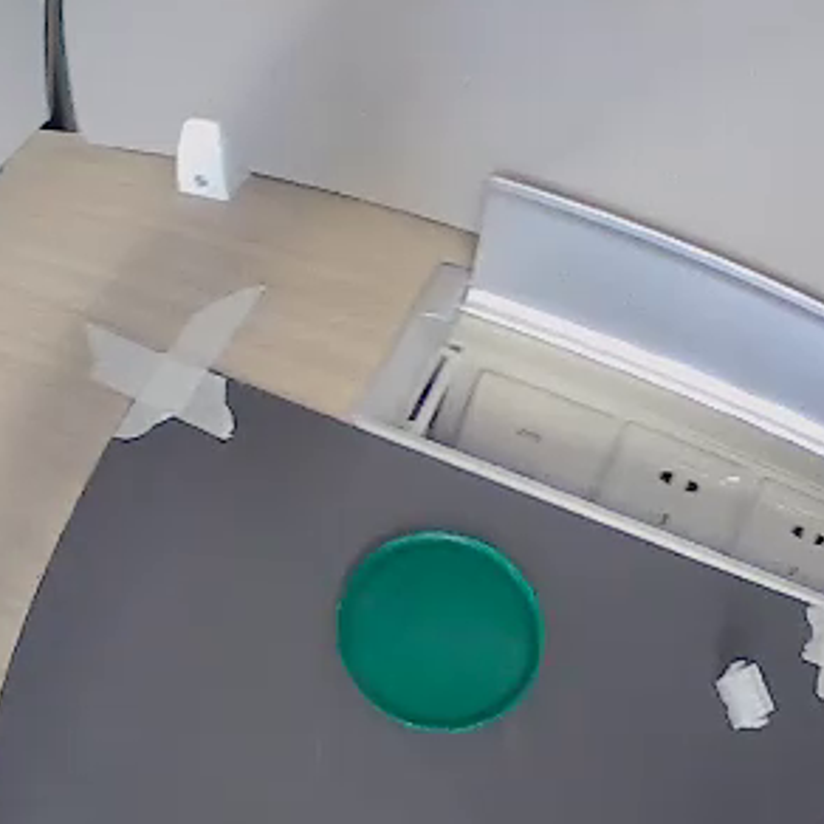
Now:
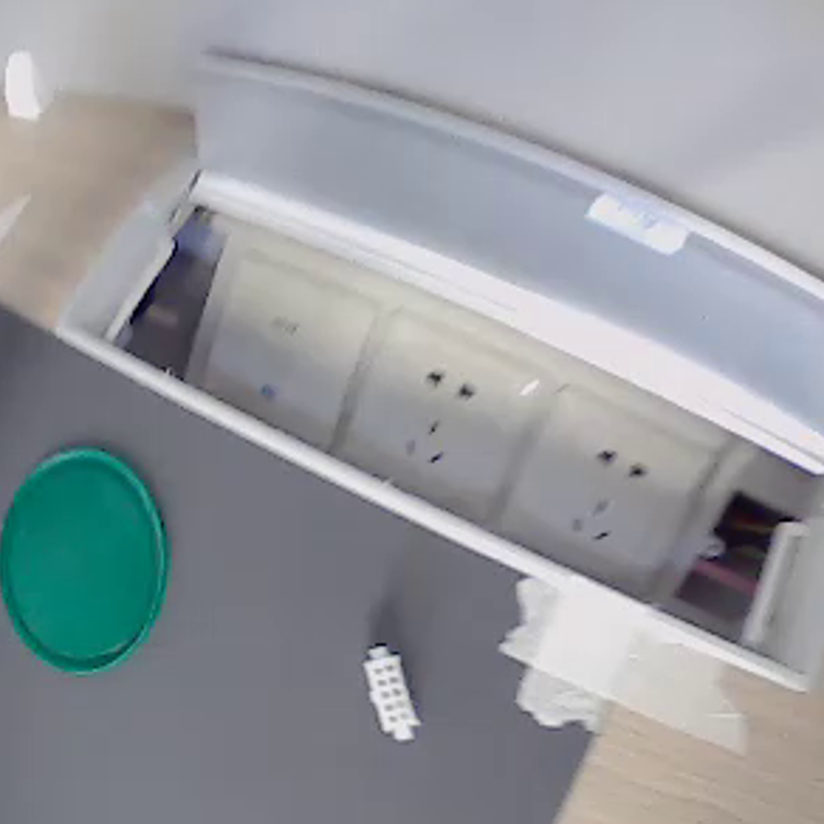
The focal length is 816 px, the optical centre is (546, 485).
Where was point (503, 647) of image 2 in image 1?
[803, 655]
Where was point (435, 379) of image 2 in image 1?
[667, 477]
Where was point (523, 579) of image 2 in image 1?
[808, 606]
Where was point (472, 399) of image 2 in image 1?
[697, 492]
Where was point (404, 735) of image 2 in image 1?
[760, 722]
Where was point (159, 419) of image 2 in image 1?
[502, 503]
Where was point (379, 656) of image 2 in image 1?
[741, 666]
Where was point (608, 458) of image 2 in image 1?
[799, 532]
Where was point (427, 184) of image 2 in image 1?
[705, 318]
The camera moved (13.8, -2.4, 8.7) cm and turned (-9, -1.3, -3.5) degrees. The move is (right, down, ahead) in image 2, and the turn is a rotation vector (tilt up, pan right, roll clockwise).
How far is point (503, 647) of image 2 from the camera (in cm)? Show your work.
Match in image 1: (803, 655)
Lens distortion: too large to triangulate
Depth by eye ~ 26.8 cm
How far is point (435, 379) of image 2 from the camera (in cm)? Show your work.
Match in image 1: (667, 477)
Lens distortion: small
Corrected for the turn = (667, 477) rotated by (9, 1.3, 3.5) degrees = (692, 356)
Shift in x = 692 - 435 = 257 px
Pixels from centre = 692 - 546 = 146 px
Depth = (focal length * move right - pixels from centre * move ahead) / shift = (816 * 13.8 - 146 * 8.7) / 257 = (11260.8 - 1270.2) / 257 = 9990.6 / 257 = 38.9 cm
